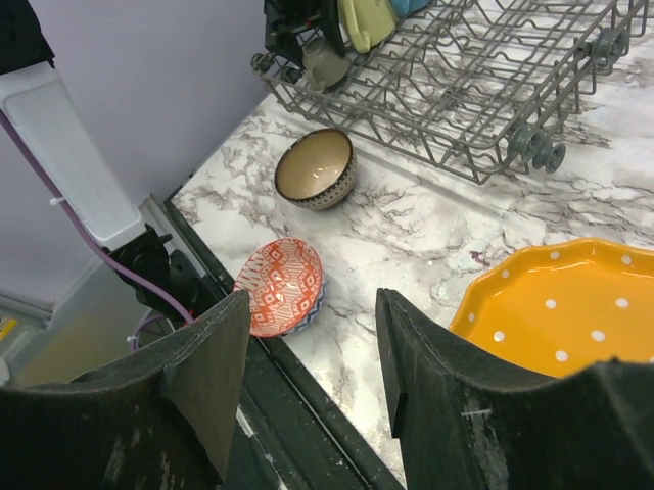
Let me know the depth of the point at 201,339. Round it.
about 10 centimetres
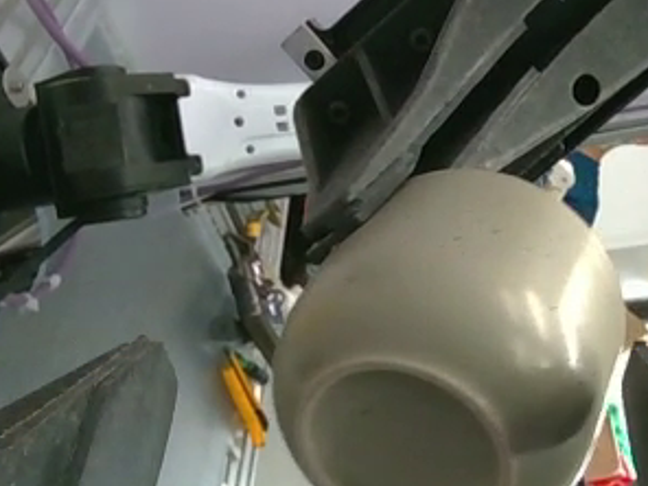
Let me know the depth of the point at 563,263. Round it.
about 16 centimetres
